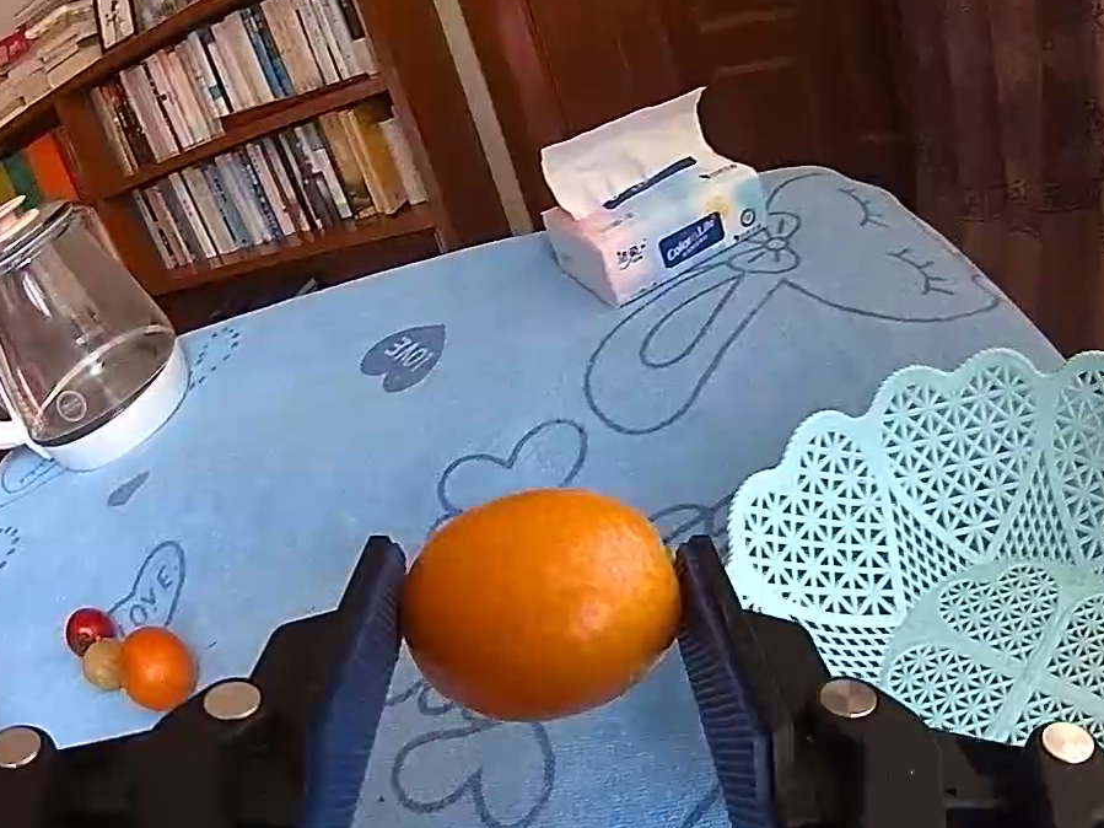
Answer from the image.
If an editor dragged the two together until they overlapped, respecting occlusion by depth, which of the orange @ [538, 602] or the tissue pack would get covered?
The tissue pack
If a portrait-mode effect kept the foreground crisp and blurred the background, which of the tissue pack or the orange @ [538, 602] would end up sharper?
The orange
